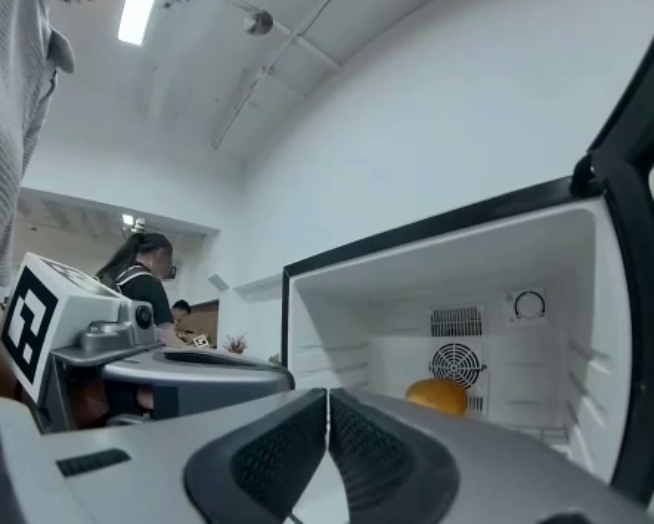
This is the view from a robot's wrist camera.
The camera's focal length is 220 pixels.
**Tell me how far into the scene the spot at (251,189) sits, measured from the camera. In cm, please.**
approximately 238.9 centimetres

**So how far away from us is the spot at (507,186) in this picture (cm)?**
approximately 66.5 centimetres

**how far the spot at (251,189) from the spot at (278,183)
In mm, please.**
approximately 620 millimetres

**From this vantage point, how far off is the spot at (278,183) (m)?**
approximately 1.933 metres

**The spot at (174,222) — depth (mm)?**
approximately 2118 millimetres

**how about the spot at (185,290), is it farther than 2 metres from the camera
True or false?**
true

